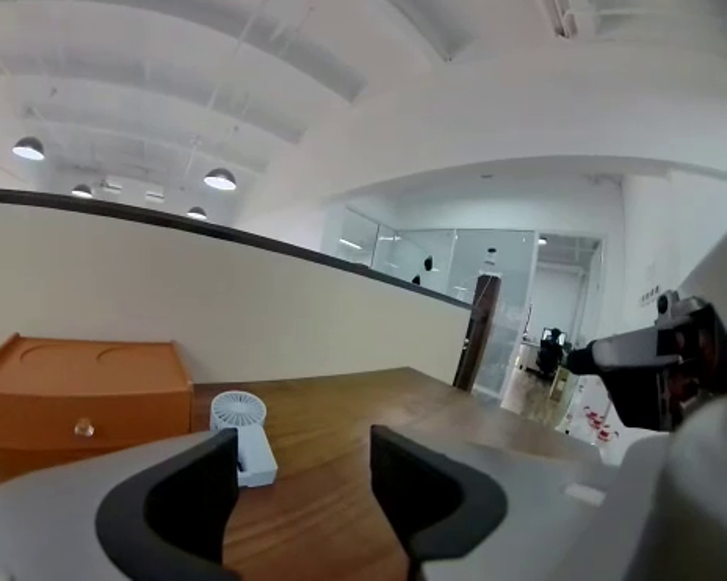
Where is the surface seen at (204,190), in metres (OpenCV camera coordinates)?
(-3.395, -2.345, 4.343)

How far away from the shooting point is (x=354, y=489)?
21.2cm

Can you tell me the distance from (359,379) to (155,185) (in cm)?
574.4

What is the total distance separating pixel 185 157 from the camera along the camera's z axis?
3499 millimetres

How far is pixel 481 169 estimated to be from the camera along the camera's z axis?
6.275 feet

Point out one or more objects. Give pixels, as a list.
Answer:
- fan (243,437)

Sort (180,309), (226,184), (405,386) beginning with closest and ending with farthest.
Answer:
(180,309) → (405,386) → (226,184)

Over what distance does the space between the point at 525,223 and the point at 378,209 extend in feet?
7.595

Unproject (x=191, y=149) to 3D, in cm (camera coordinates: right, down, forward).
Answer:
(-302.0, -276.2, 338.1)

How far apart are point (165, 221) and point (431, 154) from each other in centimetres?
240.1

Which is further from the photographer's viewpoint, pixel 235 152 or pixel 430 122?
pixel 235 152

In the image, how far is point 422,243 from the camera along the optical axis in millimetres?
4203

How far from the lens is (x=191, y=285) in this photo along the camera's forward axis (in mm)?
306

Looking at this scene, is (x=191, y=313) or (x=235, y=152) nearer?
(x=191, y=313)

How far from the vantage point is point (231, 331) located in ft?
1.176

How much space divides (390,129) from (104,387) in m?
3.102

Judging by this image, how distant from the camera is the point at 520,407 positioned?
2720 millimetres

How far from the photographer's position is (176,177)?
375.8 centimetres
